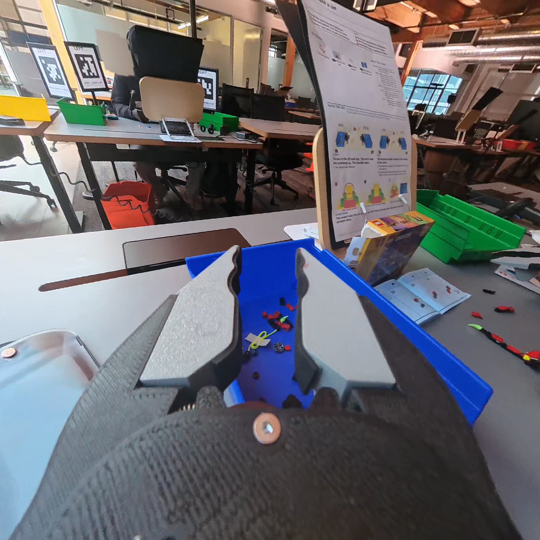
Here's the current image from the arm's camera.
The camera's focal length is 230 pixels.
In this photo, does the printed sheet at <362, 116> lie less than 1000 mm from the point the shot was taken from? Yep
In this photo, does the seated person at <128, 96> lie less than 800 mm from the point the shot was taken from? Nope
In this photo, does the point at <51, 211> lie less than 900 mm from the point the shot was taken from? Nope
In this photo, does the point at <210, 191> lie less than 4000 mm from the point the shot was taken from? Yep
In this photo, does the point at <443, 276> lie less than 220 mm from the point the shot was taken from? Nope
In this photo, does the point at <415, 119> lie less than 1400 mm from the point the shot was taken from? Nope
